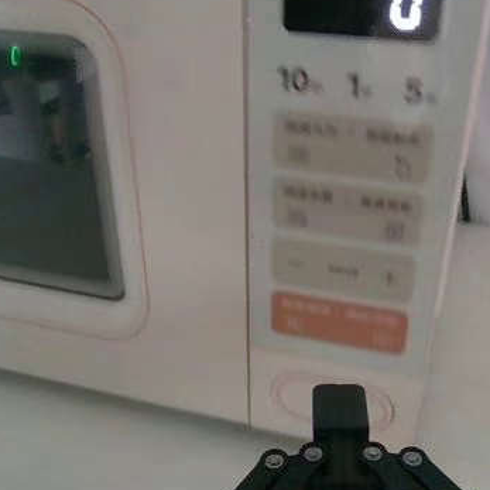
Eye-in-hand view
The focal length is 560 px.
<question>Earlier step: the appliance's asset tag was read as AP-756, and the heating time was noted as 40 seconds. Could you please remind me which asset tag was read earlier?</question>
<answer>The asset tag read earlier was AP-756.</answer>
<question>Okay, and how long is the orange-red key at x=338, y=322?</question>
<answer>6 cm.</answer>
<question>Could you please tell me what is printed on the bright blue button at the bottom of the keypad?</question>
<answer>That button is orange-red, its print blurry.</answer>
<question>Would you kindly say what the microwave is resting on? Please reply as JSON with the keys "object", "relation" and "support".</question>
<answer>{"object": "microwave", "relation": "on", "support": "white surface"}</answer>
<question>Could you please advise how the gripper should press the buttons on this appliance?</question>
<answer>Gently, with closed fingertips, straight on.</answer>
